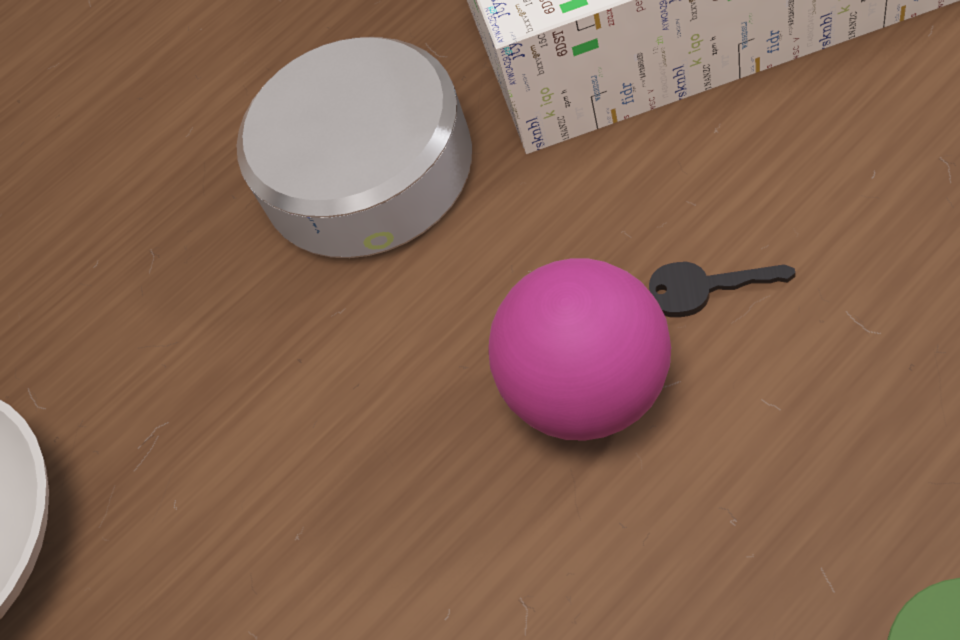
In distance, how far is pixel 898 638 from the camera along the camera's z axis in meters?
0.214

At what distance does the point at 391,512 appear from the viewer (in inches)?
14.93

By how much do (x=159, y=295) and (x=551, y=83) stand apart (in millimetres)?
170

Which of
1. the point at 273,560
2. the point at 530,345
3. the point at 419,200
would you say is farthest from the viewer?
the point at 419,200

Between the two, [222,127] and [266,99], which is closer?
[266,99]

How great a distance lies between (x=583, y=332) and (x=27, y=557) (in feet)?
0.622

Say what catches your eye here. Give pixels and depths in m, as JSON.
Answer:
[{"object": "can", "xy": [356, 147], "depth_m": 0.417}]

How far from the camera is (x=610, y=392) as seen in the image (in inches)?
13.30

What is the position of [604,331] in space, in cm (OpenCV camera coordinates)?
(3.6, 0.3, 33.5)

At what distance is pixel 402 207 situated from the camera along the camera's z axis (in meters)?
0.414

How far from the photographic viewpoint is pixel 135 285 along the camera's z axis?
452mm

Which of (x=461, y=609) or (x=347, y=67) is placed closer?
(x=461, y=609)

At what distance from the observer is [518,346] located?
342mm

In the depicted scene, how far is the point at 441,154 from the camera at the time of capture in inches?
16.28

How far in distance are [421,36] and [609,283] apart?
0.630ft

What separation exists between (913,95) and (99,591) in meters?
0.333

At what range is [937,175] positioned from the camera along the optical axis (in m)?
0.400

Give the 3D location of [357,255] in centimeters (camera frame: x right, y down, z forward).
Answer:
(-4.5, -2.4, 43.0)
